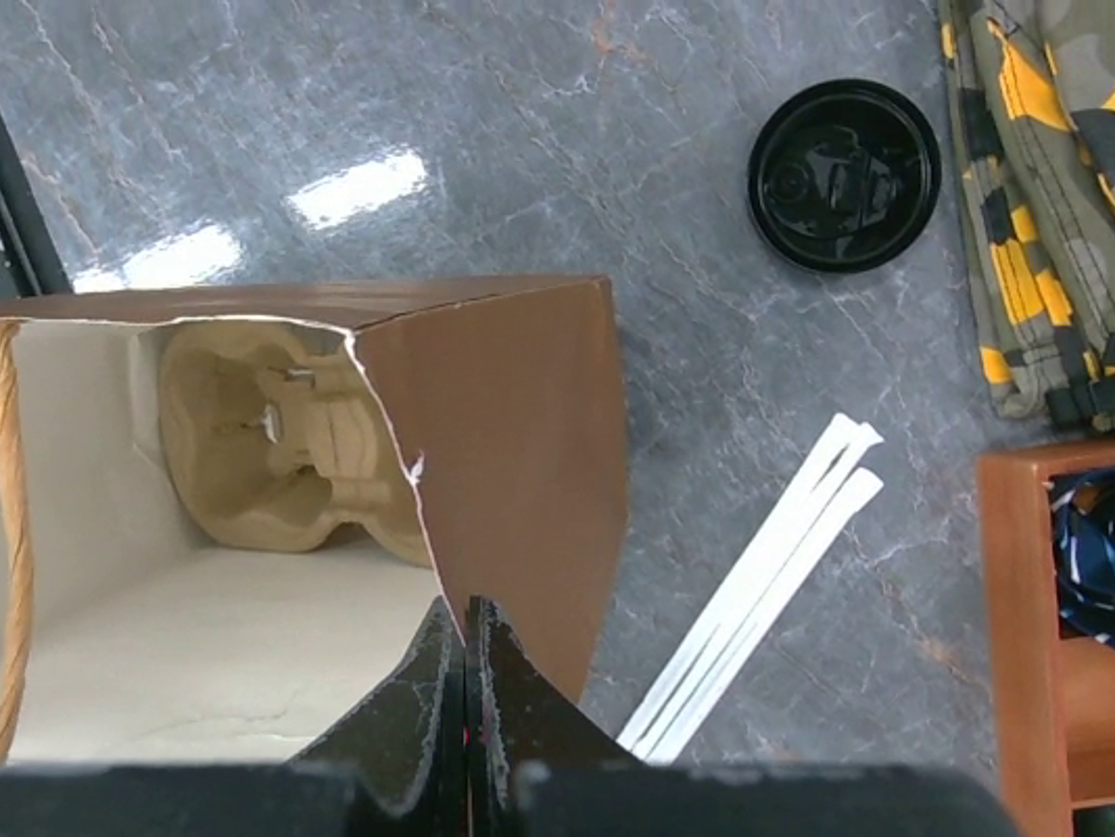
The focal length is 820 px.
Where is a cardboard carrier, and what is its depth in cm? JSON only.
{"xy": [186, 510], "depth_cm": 40.3}
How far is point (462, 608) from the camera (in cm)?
13.5
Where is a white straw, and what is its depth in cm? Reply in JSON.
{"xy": [861, 489], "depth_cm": 42.6}
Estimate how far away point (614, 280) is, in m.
0.416
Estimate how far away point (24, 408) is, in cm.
31.4
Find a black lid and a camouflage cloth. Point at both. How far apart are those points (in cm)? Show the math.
Black lid: pixel (846, 161), depth: about 39.9 cm
Camouflage cloth: pixel (1063, 276), depth: about 38.0 cm
Offset in the image plane: about 11.2 cm
Depth offset = 39.9 - 38.0 = 1.9 cm
Straight-line distance = sqrt(offset in the image plane^2 + depth offset^2) = sqrt(11.2^2 + 1.9^2) = 11.4 cm
